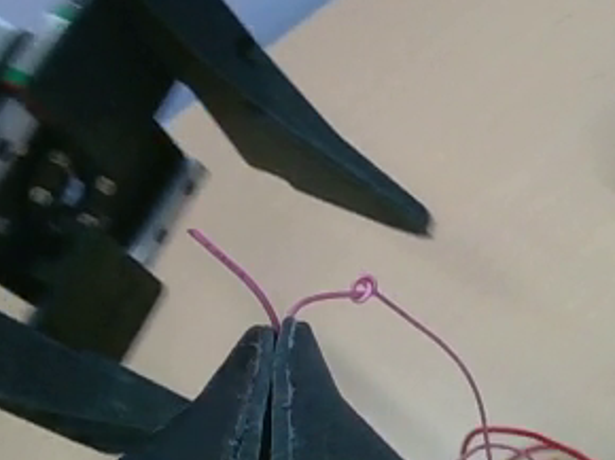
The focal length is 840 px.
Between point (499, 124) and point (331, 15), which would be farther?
point (331, 15)

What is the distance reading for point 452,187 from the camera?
1.819 ft

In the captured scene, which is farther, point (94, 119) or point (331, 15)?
point (331, 15)

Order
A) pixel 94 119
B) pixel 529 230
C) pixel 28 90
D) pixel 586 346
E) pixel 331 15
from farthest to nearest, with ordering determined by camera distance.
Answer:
pixel 331 15
pixel 529 230
pixel 586 346
pixel 94 119
pixel 28 90

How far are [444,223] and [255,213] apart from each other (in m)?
0.146

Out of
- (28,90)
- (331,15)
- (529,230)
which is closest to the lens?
(28,90)

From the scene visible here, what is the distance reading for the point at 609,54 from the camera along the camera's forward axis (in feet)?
1.909

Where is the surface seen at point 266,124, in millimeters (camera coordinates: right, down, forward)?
(-13, -33, 259)

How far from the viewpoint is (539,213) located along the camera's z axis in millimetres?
511

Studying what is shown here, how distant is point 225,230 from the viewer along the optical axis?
60.9cm

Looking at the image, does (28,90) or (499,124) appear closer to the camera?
(28,90)

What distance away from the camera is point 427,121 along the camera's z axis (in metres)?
0.607

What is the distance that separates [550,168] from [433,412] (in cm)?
18.3

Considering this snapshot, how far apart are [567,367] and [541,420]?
0.033 m

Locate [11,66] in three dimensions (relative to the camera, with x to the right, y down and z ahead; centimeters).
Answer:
(-7.9, -4.4, 22.4)

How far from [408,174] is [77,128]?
36.3 centimetres

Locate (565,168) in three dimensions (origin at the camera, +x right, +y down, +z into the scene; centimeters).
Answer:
(16.2, -3.9, 52.7)

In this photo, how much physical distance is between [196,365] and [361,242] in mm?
133

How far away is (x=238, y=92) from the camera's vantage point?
0.249 m

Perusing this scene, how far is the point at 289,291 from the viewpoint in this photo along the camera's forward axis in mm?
547

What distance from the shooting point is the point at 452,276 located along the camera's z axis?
50.5 centimetres

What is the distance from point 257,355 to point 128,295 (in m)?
0.158

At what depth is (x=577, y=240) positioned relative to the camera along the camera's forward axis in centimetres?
48.7
